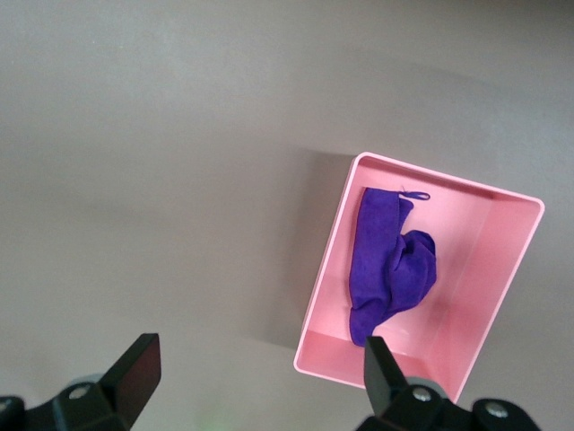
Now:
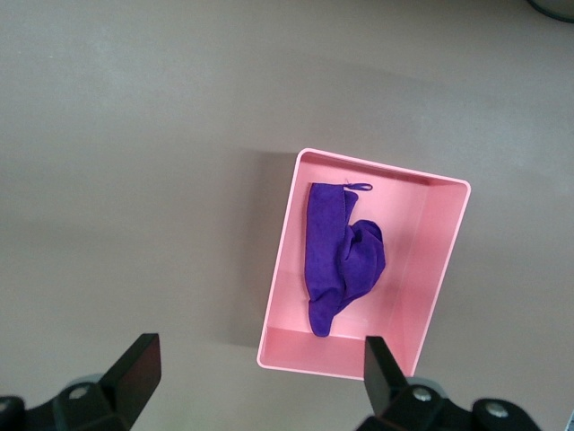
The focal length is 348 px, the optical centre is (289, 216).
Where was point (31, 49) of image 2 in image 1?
[105, 40]
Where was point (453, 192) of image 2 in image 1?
[522, 210]
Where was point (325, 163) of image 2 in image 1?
[382, 168]
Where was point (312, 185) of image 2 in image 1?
[366, 190]
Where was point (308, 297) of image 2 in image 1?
[350, 304]
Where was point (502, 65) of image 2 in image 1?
out of view
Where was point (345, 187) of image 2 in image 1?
[401, 194]
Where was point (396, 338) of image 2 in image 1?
[441, 358]
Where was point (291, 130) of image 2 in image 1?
[349, 131]
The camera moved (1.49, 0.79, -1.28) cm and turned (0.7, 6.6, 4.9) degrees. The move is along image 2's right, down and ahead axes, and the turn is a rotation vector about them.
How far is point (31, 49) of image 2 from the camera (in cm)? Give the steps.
In image 1: (105, 40)
Lens distortion: small
Without the rotation = (105, 40) rotated by (-0.7, -6.6, -4.9) degrees = (36, 52)
Disparity in x = 36 - 31 = 5 px, too small to triangulate
Depth ≈ 48.3 cm
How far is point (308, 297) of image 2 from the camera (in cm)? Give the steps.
In image 1: (350, 304)
Lens distortion: small
Without the rotation = (350, 304) rotated by (-0.7, -6.6, -4.9) degrees = (317, 303)
Disparity in x = 317 - 308 = 9 px, too small to triangulate
Depth ≈ 59.3 cm
